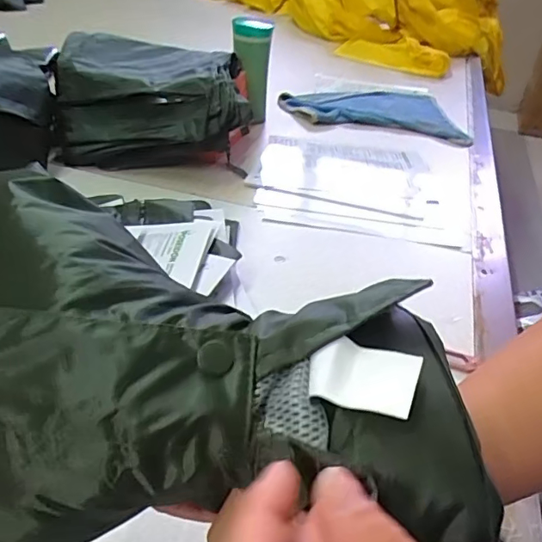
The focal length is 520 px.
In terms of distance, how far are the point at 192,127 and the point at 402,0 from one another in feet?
5.481

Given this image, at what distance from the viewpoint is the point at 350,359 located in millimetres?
207

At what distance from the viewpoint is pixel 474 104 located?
1.388 meters

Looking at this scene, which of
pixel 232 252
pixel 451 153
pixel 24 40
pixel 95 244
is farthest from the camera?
pixel 24 40

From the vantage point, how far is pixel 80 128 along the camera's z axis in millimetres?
835

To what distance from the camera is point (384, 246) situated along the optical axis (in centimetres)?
73.4

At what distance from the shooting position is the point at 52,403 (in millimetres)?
196

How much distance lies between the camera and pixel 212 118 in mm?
805

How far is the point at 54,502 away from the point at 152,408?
51mm

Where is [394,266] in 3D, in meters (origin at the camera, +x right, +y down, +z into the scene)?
(0.169, -0.006, 0.718)

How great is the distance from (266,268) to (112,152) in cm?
34.6

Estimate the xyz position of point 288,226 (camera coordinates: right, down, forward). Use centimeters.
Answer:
(2.5, -6.4, 75.8)

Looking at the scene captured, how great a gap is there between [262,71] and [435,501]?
109.6 cm

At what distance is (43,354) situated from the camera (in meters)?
0.201

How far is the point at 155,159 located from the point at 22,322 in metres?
0.669

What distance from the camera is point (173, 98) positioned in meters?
0.809

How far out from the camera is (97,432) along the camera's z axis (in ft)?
0.631

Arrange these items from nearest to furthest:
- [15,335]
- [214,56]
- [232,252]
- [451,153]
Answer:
1. [15,335]
2. [232,252]
3. [214,56]
4. [451,153]

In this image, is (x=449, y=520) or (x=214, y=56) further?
(x=214, y=56)

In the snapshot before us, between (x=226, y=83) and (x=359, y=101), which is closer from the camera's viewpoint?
(x=226, y=83)

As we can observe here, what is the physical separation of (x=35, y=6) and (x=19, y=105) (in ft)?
3.615

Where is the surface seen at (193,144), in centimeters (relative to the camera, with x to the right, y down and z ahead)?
(-12.1, -19.6, 81.5)
